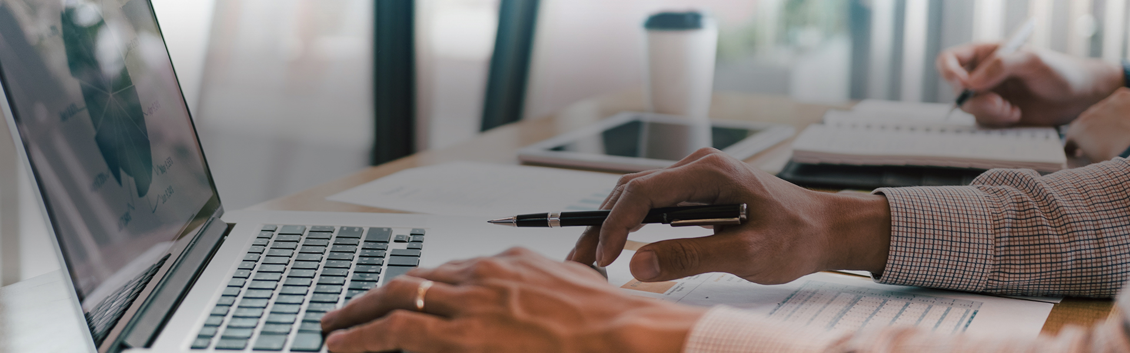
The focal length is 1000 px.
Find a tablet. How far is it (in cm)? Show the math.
Position in the image: (649, 142)
Endpoints: (518, 153), (793, 130)
Size in the image = √((793 − 518)² + (153 − 130)²) = 276 px
True size ≈ 24.4 cm
Depth = focal length × true size ÷ size in the image = 1000 × 24.4 ÷ 276 = 88.4 cm
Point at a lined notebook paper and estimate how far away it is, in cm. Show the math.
Position in the image: (923, 139)
Endpoints: (801, 132), (1061, 148)
Size in the image = √((1061 − 801)² + (148 − 132)²) = 260 px
True size ≈ 21.1 cm
Depth = focal length × true size ÷ size in the image = 1000 × 21.1 ÷ 260 = 81.2 cm
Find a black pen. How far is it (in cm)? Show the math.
Position in the image: (652, 217)
Endpoints: (487, 222), (745, 213)
Size in the image = √((745 − 487)² + (222 − 213)²) = 258 px
True size ≈ 13.5 cm
Depth = focal length × true size ÷ size in the image = 1000 × 13.5 ÷ 258 = 52.3 cm
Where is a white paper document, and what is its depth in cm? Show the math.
Position in the image: (844, 301)
Endpoints: (610, 280), (1044, 318)
Size in the image = √((1044 − 610)² + (318 − 280)²) = 436 px
True size ≈ 22.6 cm
Depth = focal length × true size ÷ size in the image = 1000 × 22.6 ÷ 436 = 51.8 cm
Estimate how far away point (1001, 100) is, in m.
0.899
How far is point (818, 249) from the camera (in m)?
0.537
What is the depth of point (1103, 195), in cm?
55.0
